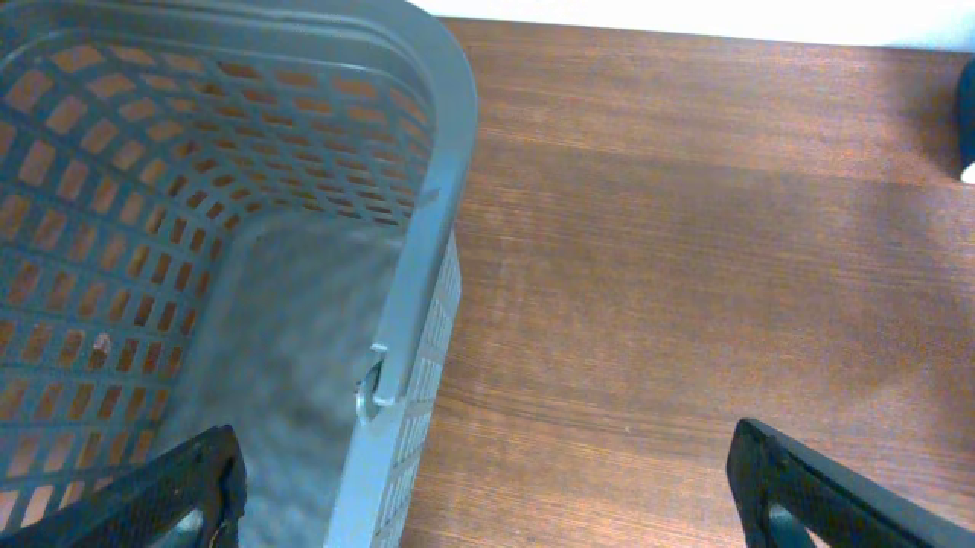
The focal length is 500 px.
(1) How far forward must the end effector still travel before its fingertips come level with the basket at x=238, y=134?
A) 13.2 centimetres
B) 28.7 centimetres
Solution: B
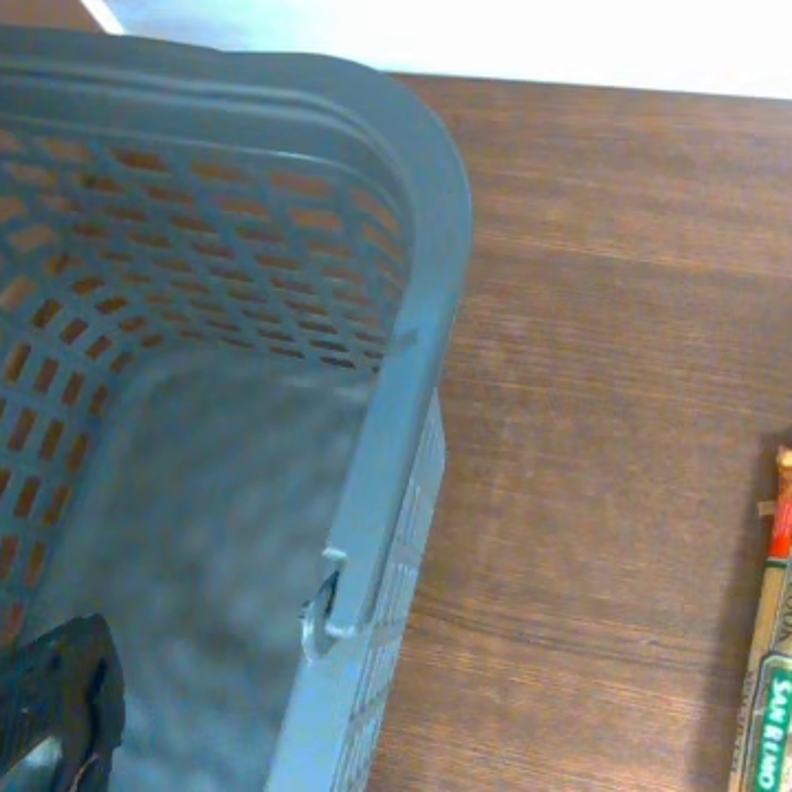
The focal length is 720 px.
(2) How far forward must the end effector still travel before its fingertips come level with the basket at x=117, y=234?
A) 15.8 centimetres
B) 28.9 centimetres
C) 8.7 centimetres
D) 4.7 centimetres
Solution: B
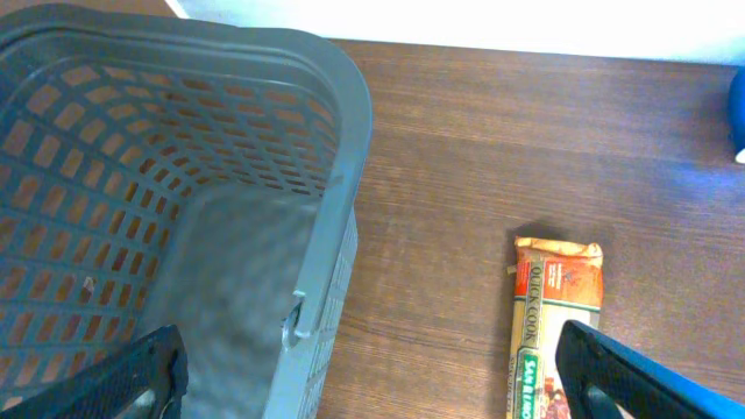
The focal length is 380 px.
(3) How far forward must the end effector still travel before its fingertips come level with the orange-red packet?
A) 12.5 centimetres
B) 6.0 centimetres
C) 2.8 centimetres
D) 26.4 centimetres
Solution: D
